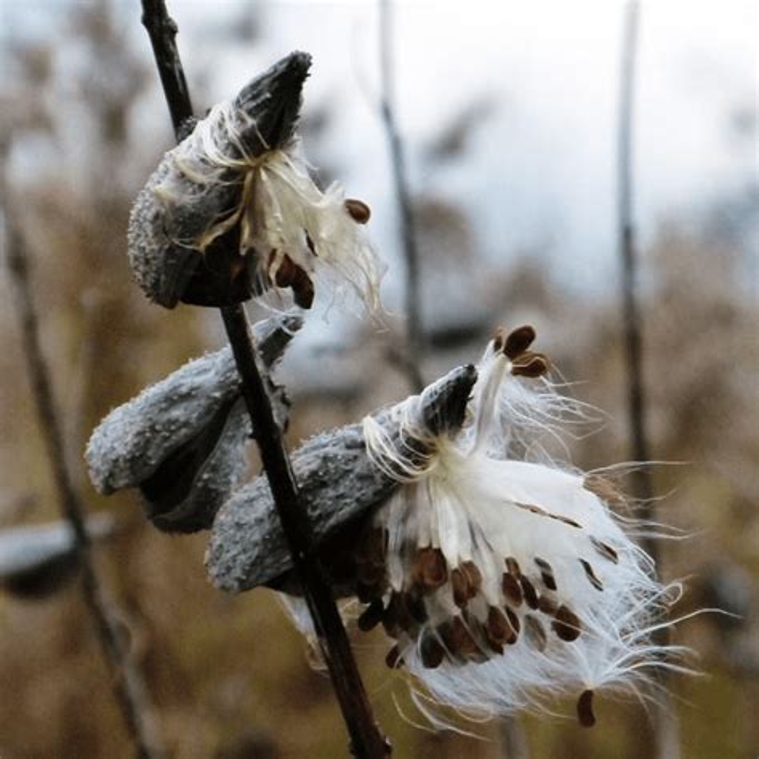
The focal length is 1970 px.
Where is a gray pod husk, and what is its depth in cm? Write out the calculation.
Position in the image: (321, 493)
Opposite edges: (208, 574), (474, 378)
Apparent size = √((474 − 208)² + (574 − 378)²) = 330 px
Actual size ≈ 8.9 cm
Distance = focal length × actual size / apparent size = 1970 × 8.9 / 330 = 53.1 cm
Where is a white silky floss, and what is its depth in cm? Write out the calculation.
Position in the image: (510, 558)
Opposite edges: (477, 369), (583, 724)
Apparent size = √((583 − 477)² + (724 − 369)²) = 370 px
Actual size ≈ 10.3 cm
Distance = focal length × actual size / apparent size = 1970 × 10.3 / 370 = 54.8 cm
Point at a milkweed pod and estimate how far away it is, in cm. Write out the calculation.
Position in the image: (186, 436)
Opposite edges: (108, 493), (298, 317)
Apparent size = √((298 − 108)² + (493 − 317)²) = 259 px
Actual size ≈ 7.3 cm
Distance = focal length × actual size / apparent size = 1970 × 7.3 / 259 = 55.5 cm
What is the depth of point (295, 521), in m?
0.51
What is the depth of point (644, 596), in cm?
60.3
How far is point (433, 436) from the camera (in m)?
0.54
